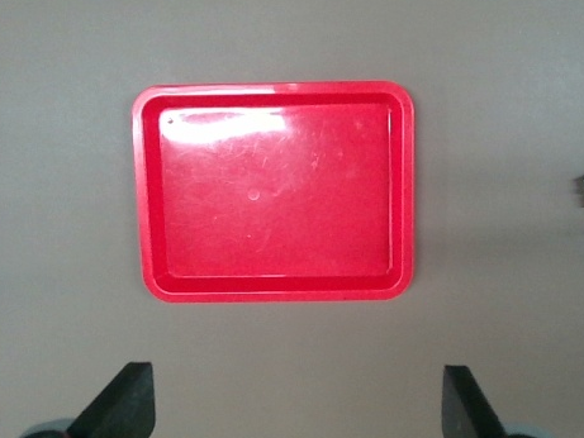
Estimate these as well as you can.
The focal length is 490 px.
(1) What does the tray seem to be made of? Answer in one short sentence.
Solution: It seems to be made of shiny plastic.
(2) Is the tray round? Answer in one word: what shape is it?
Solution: Rectangular
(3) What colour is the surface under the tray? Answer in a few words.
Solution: Plain grey
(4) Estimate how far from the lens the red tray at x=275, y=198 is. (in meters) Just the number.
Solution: 0.623
